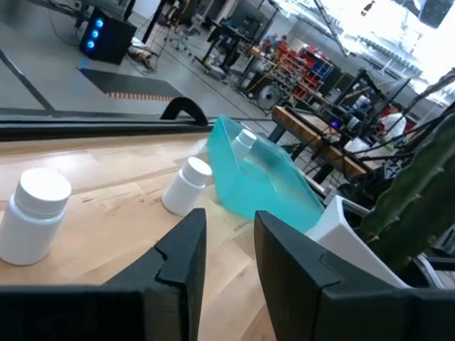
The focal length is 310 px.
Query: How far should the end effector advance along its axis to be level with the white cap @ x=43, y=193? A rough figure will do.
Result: 0.10 metres
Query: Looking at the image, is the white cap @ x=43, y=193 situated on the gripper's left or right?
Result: left
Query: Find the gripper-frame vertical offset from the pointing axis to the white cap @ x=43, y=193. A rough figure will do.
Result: down: 0.03 metres
